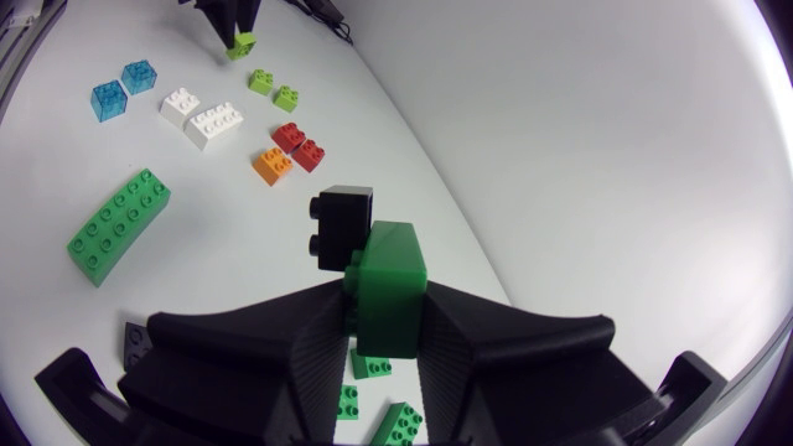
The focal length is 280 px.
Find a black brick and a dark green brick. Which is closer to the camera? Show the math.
Black brick: pixel (341, 228), depth ≈ 10.6 cm
Dark green brick: pixel (387, 291), depth ≈ 7.6 cm
Comparison: 7.6 < 10.6
Answer: dark green brick
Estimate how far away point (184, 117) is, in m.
0.212
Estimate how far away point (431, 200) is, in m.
0.616
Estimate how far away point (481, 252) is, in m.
0.690
